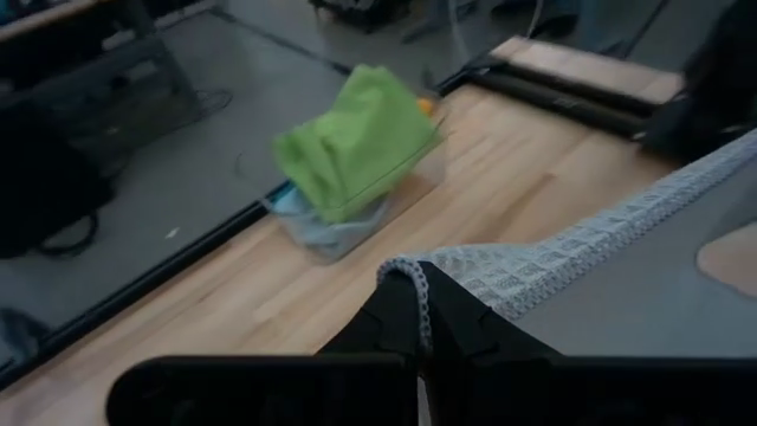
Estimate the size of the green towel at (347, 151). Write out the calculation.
Real size ≈ 19.1 cm
Edges: (303, 191), (412, 94)
Size in pixels = √((412 - 303)² + (191 - 94)²) = 146 px
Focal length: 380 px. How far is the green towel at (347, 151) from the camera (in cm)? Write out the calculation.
Distance from the camera = focal length · real size / size in pixels = 380 · 19.1 / 146 = 49.7 cm
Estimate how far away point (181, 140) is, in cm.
249.6
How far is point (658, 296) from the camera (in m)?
0.377
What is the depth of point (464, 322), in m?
0.069
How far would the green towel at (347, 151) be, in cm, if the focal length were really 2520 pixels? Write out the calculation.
Distance from the camera = focal length · real size / size in pixels = 2520 · 19.1 / 146 = 329.7 cm
